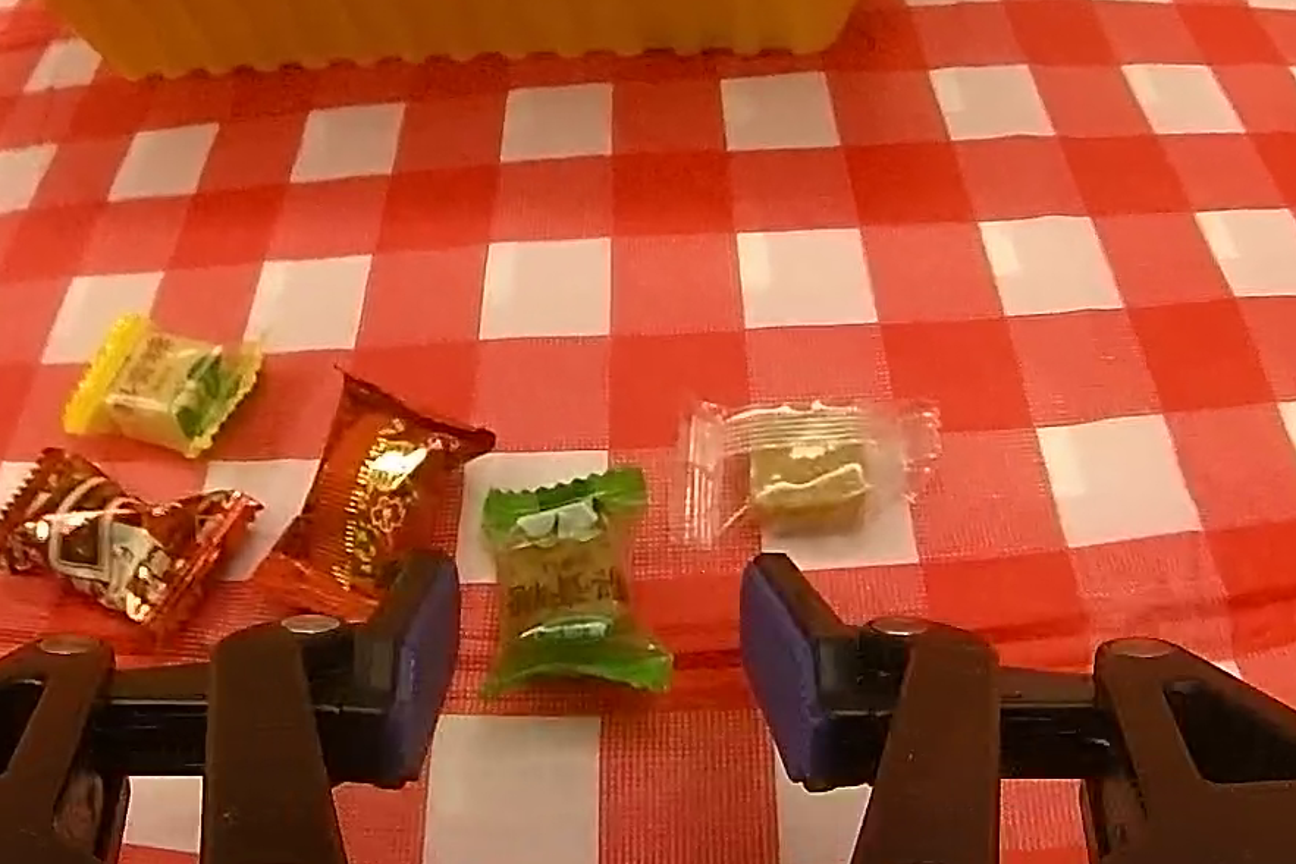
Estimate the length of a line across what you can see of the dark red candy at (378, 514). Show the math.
Physical size ≈ 2.9 cm
Opposite edges: (311, 484), (455, 548)
Size in the image = √((455 − 311)² + (548 − 484)²) = 158 px
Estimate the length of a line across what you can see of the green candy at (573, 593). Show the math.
Physical size ≈ 3.2 cm
Opposite edges: (570, 478), (577, 684)
Size in the image = √((577 − 570)² + (684 − 478)²) = 206 px
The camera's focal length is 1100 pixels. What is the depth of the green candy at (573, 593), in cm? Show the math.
Depth = focal length × physical size ÷ size in the image = 1100 × 3.2 ÷ 206 = 17.1 cm
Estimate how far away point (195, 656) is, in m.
0.183
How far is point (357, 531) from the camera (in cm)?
18.4
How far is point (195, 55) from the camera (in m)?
0.296
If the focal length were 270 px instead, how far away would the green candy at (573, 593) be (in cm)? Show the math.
Depth = focal length × physical size ÷ size in the image = 270 × 3.2 ÷ 206 = 4.2 cm
